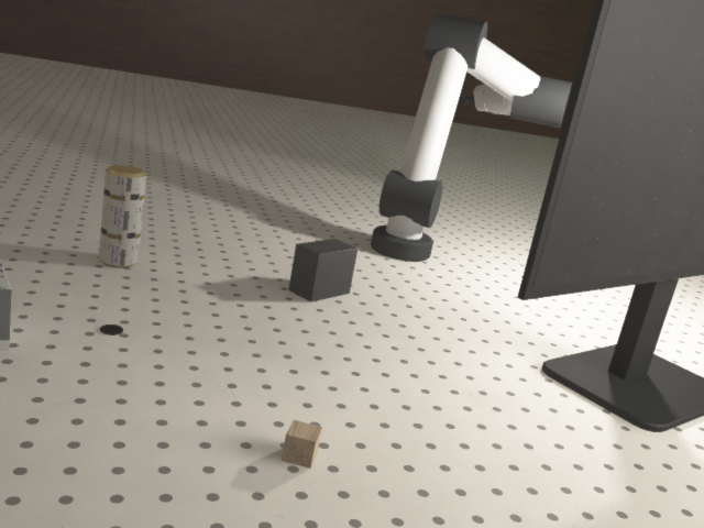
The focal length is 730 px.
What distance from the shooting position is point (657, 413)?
0.85 meters

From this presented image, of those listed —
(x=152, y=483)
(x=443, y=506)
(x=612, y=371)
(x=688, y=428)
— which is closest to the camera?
(x=152, y=483)

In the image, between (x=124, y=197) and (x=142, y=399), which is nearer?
(x=142, y=399)

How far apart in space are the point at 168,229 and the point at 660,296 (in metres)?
0.76

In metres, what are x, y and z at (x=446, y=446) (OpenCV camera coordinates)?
(0.092, 0.178, 0.711)

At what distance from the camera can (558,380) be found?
35.48 inches

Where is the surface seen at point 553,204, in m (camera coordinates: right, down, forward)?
(0.188, -0.056, 0.676)

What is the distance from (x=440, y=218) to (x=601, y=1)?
1.04 meters

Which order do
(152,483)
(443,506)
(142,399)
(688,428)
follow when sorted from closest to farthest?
(152,483), (443,506), (142,399), (688,428)

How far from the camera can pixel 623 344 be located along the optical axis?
3.021 ft

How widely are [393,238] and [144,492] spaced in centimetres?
78.2

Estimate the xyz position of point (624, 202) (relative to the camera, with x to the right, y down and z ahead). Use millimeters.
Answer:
(281, -63, 752)

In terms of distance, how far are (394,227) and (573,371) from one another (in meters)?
0.47

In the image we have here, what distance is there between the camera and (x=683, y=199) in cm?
82.9

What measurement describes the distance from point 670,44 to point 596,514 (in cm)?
44.7

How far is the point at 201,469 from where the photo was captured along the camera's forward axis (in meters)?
0.61

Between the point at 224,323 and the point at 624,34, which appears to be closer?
the point at 624,34

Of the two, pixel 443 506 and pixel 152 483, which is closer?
pixel 152 483

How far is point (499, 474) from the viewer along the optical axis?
2.230ft

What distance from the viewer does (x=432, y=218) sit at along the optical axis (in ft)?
4.25

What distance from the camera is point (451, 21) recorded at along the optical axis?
128.4 centimetres

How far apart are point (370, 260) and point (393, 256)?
0.05 meters

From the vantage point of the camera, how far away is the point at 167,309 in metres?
0.90
